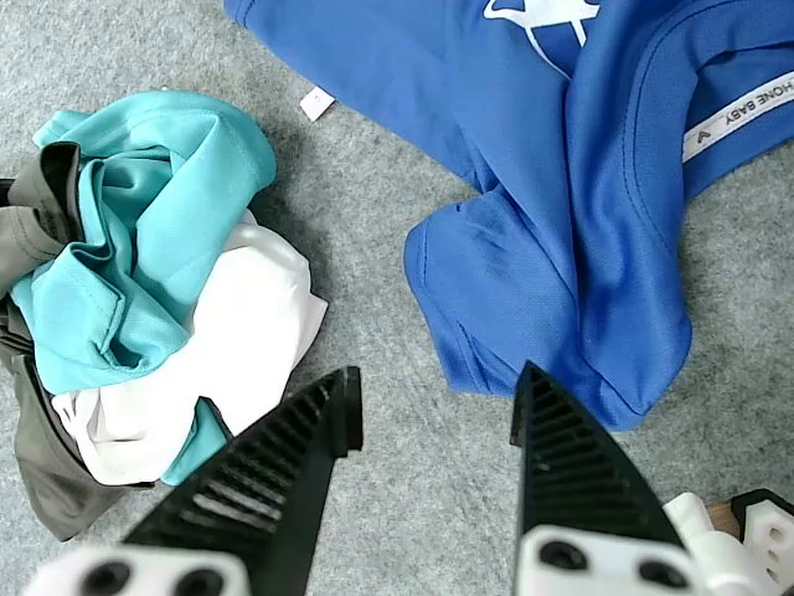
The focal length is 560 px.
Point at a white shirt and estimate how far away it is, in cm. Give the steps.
Pixel: (235, 347)
Edge pixels: (97, 467), (308, 262)
Apparent size = √((308 − 97)² + (467 − 262)²) = 294 px
Real size ≈ 18.5 cm
Depth = focal length × real size ÷ apparent size = 560 × 18.5 ÷ 294 = 35.2 cm
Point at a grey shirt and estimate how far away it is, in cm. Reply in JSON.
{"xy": [39, 458], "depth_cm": 37.5}
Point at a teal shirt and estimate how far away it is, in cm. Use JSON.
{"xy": [149, 211], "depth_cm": 31.6}
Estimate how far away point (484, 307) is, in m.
0.282
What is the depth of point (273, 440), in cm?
10.5
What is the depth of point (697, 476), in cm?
26.0
